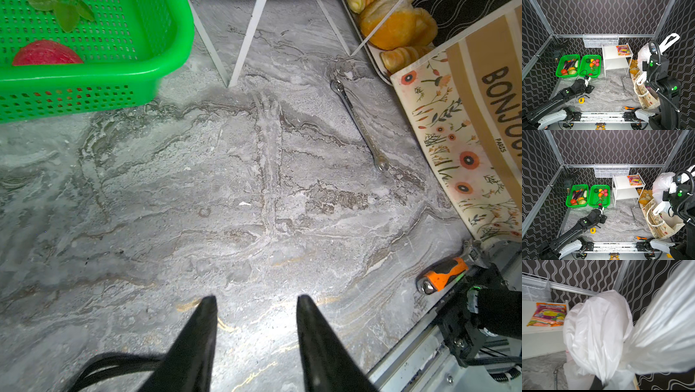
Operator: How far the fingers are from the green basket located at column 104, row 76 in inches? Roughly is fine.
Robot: Roughly 7 inches
